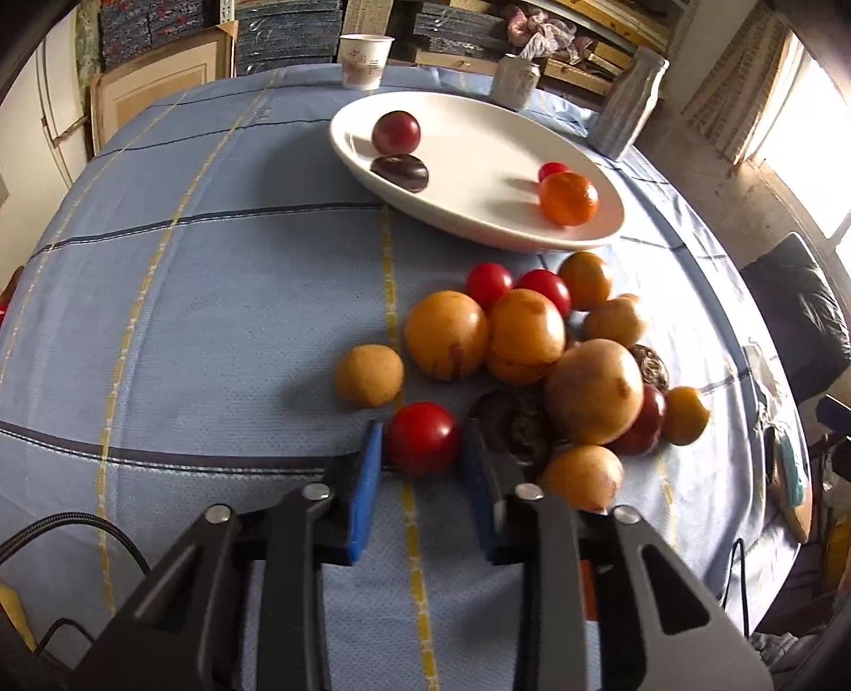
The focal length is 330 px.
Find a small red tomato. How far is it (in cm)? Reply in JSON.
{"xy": [424, 435], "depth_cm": 11.6}
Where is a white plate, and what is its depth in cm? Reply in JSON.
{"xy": [483, 154], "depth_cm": 26.5}
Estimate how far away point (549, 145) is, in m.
0.284
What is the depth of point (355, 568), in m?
0.109
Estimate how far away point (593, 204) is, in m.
0.199
